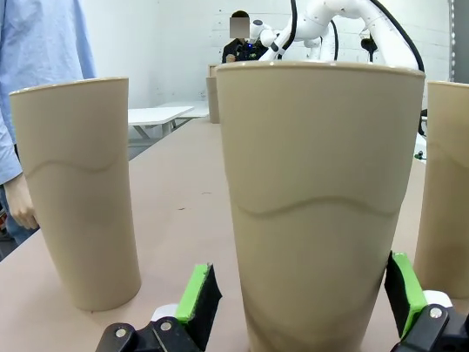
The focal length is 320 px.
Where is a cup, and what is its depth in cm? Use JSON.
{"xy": [319, 211], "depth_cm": 9.9}
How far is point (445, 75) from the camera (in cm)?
369.8
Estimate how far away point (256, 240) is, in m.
0.12
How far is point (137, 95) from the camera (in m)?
2.74
